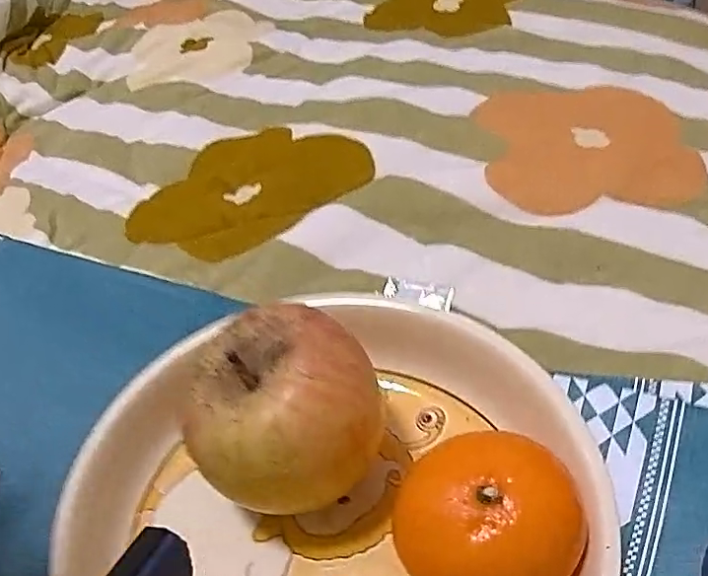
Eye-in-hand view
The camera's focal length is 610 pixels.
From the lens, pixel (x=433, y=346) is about 23.8 centimetres away.
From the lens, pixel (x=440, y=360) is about 23.7 centimetres away.
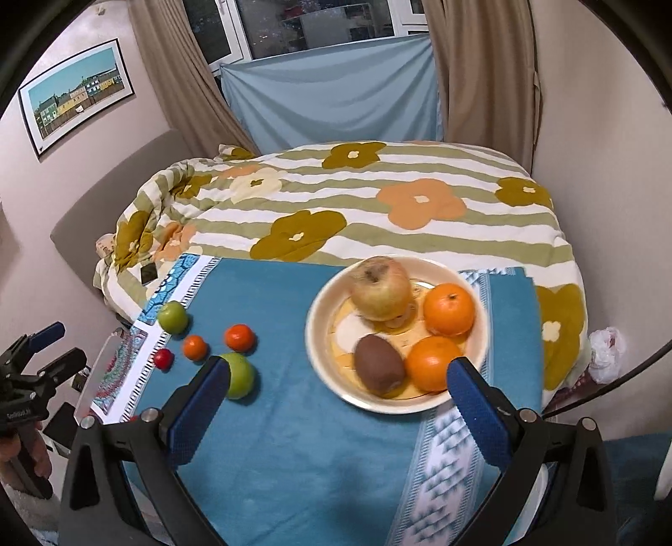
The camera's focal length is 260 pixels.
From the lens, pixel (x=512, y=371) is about 22.5 centimetres away.
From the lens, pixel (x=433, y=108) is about 110.1 centimetres away.
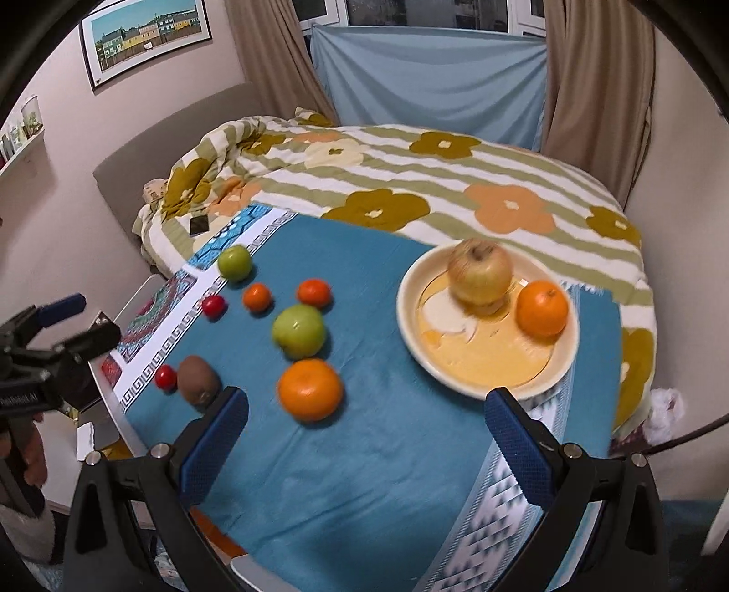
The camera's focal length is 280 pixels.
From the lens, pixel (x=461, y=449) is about 21.6 centimetres away.
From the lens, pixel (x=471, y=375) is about 25.0 centimetres away.
